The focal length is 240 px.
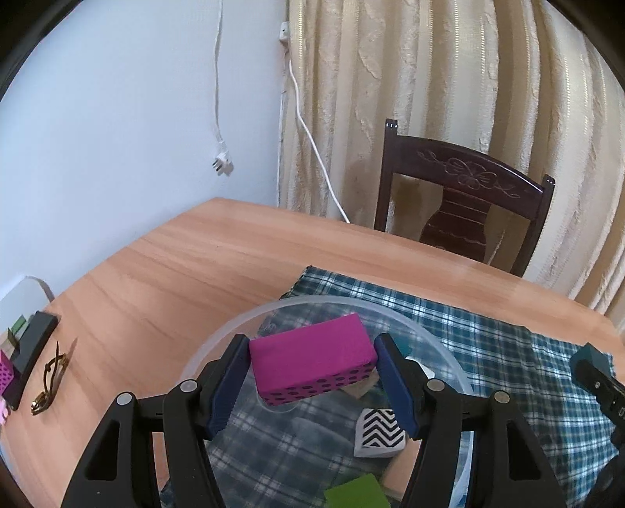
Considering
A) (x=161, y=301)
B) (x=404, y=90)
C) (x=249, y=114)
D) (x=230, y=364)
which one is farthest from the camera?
(x=249, y=114)

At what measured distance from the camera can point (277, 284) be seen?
11.48 inches

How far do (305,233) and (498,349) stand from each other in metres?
0.337

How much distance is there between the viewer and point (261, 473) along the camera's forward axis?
0.395ft

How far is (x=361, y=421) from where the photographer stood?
0.136m

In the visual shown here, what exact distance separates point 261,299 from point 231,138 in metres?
0.488

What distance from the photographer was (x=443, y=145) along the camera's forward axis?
375 mm

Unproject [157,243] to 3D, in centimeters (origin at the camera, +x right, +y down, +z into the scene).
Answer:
(-27.2, -5.5, 35.3)

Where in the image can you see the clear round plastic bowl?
(233, 330)

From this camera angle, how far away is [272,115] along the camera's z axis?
24.55 inches

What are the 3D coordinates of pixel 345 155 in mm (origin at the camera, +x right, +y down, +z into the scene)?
(93, -354, 646)

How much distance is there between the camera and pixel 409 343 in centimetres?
20.4

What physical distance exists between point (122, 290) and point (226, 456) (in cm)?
25.8

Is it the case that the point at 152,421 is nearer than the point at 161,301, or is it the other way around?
the point at 152,421

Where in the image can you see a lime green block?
(358,494)

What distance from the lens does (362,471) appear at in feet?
0.410

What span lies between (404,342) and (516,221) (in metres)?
0.504

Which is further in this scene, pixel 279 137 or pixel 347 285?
pixel 279 137

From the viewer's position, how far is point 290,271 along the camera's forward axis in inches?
12.33
